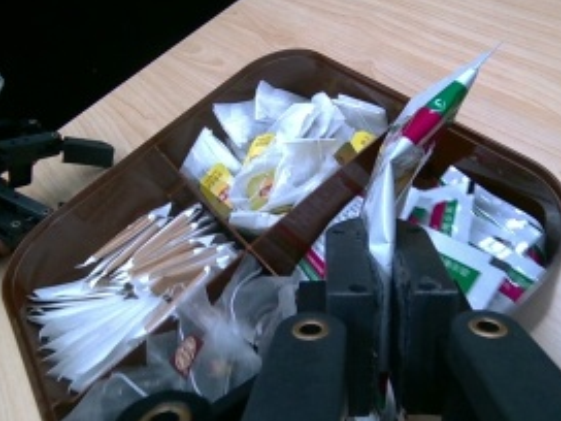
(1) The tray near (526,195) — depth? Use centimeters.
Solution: 21.9
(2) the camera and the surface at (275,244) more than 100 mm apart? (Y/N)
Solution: Y.
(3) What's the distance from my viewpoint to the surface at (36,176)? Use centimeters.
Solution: 46.9
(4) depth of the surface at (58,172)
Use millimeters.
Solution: 460
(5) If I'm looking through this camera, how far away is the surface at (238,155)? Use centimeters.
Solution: 33.3
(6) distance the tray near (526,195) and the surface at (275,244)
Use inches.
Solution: 5.4
